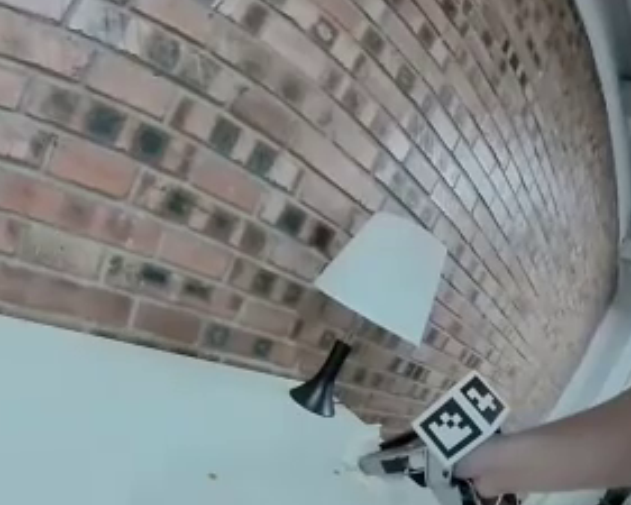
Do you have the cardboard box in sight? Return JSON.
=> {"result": false}
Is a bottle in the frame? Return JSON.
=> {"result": false}
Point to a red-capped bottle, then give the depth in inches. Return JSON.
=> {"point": null, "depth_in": null}
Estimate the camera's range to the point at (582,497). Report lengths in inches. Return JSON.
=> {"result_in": 76.5}
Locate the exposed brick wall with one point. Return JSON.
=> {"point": [70, 84]}
